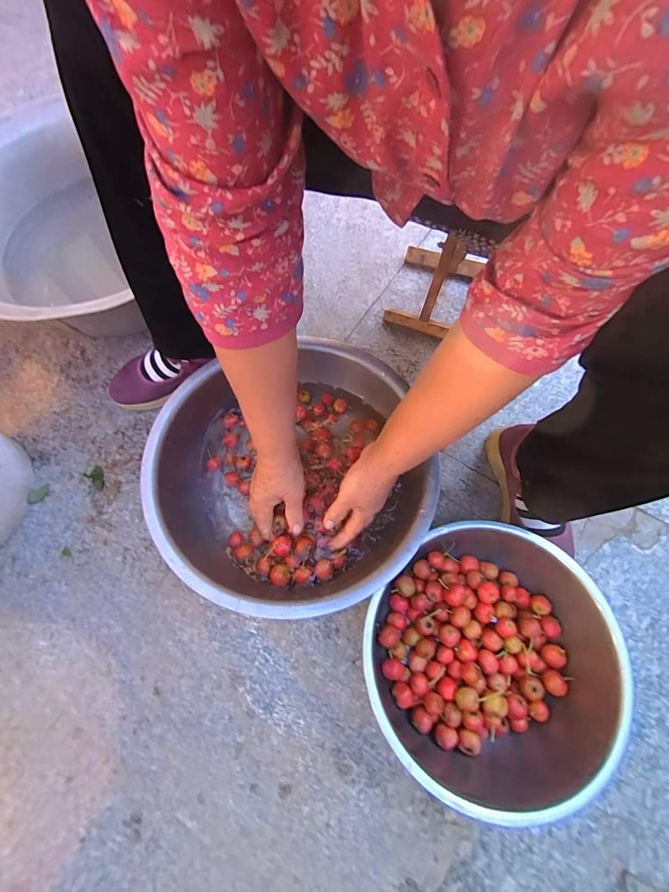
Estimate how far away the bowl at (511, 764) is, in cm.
46.1
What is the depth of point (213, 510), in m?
0.469
